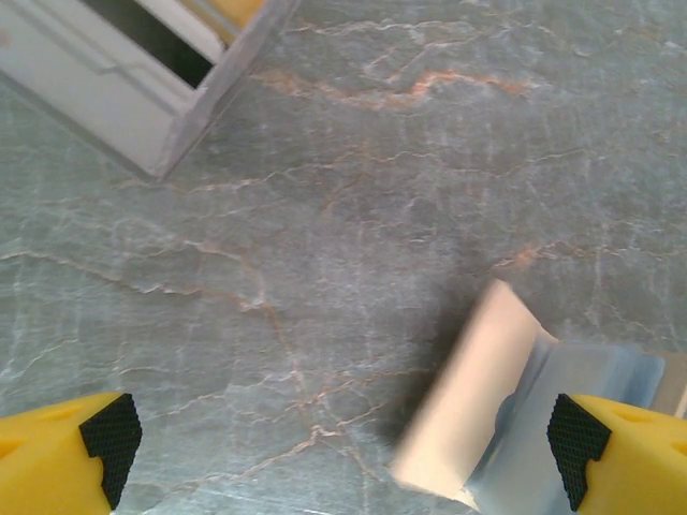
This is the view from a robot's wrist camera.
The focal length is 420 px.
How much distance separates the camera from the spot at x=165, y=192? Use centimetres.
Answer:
I'd estimate 17.4 cm.
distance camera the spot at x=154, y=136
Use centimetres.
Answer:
It's 16.3 cm away.
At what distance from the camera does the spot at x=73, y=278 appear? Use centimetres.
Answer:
16.1 cm.
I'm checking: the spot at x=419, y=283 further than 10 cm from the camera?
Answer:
yes
